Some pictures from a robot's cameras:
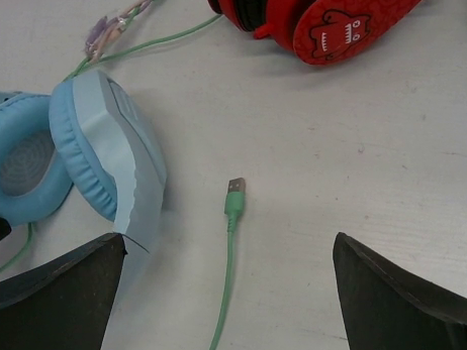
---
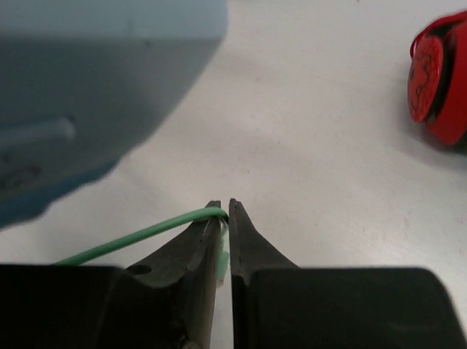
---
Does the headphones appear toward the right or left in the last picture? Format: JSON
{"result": "right"}
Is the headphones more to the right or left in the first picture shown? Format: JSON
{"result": "left"}
